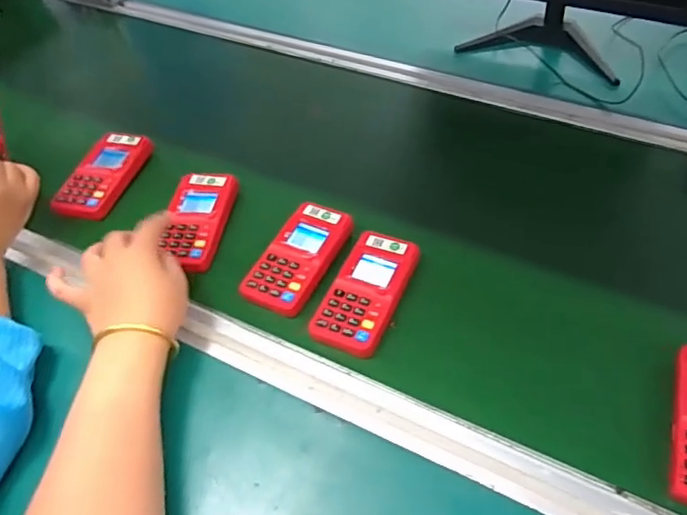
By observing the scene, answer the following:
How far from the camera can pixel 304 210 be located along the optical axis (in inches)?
22.94

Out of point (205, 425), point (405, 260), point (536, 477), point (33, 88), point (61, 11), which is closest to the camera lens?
point (536, 477)

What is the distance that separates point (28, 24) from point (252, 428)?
35.18 inches

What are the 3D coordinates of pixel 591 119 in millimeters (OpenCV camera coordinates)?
(310, -172, 655)

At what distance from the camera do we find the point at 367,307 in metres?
0.51

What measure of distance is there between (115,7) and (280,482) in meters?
0.85

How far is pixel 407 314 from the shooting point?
81.0 centimetres

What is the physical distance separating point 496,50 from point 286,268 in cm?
46.9

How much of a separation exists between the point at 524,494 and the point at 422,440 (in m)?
0.08

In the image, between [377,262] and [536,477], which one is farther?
[377,262]

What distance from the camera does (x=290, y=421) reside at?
1.517ft

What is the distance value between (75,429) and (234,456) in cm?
11.2

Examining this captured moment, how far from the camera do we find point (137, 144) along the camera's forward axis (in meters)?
0.68

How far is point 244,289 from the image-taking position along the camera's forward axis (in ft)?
1.77

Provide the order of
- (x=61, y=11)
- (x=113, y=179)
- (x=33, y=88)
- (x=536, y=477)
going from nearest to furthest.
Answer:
(x=536, y=477), (x=113, y=179), (x=33, y=88), (x=61, y=11)

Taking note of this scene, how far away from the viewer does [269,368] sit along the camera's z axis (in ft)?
1.62

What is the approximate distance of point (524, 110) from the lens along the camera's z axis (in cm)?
69.5

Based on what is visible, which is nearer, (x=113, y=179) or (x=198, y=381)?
(x=198, y=381)

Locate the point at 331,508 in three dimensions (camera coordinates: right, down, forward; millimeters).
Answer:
(-6, 186, 432)

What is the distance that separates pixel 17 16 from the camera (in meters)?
1.02

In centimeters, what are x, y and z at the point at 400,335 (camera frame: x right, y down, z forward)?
(8.6, 11.0, 80.6)

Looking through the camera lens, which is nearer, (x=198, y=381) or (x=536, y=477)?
(x=536, y=477)

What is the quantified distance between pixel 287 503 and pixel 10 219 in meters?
0.38
